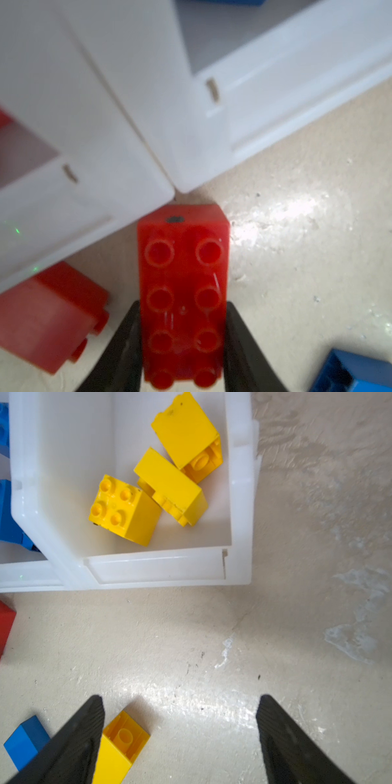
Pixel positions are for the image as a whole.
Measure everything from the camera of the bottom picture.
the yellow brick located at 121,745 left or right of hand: left
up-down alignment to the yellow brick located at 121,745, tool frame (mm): down 84
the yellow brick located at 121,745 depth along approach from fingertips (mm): 34
